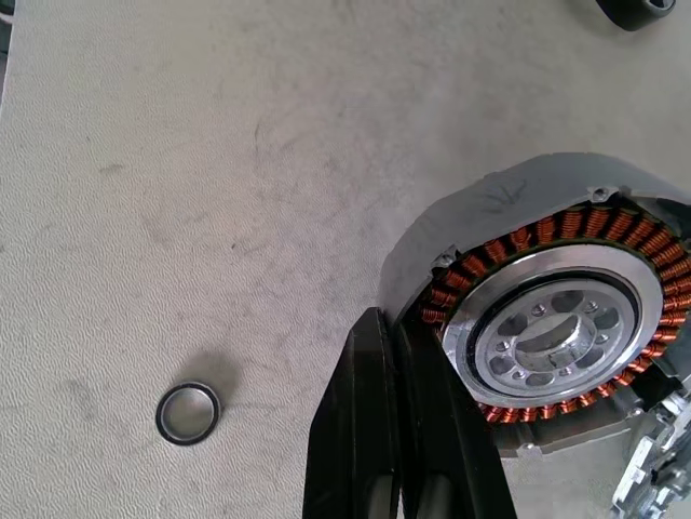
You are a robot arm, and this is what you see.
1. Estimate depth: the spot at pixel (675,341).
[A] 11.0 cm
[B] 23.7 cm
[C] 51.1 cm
A
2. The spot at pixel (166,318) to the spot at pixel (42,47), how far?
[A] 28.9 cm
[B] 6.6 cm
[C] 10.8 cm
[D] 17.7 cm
C
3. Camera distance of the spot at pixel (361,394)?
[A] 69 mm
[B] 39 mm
A
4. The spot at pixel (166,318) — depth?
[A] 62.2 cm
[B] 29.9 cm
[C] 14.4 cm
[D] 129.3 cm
C
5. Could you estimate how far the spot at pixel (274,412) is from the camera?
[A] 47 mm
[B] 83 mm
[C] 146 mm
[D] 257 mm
C
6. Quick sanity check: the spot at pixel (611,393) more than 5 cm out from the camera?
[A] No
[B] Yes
B
